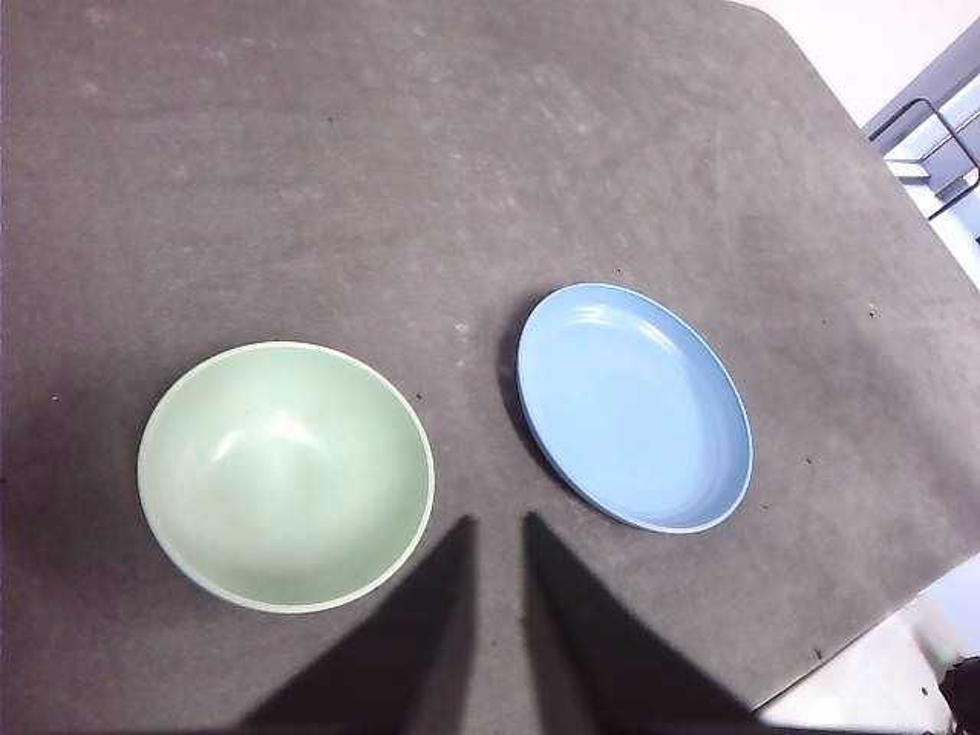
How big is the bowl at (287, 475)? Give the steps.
Physical size ≈ 13.5 cm
Opposite edges: (138, 476), (434, 476)
Size in pixels = 434 - 138 = 296 px
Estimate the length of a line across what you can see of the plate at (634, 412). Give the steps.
Physical size ≈ 19.8 cm
Opposite edges: (534, 309), (733, 508)
Size in pixels = sqrt((733 - 534)^2 + (508 - 309)^2) = 281 px
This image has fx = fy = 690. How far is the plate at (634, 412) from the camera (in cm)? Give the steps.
Depth = focal length * physical size / size in pixels = 690 * 19.8 / 281 = 48.6 cm
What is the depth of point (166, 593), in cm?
33.0
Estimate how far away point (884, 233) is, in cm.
87.7
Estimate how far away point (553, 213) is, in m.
0.604
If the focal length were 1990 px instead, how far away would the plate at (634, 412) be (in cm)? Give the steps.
Depth = focal length * physical size / size in pixels = 1990 * 19.8 / 281 = 140.2 cm
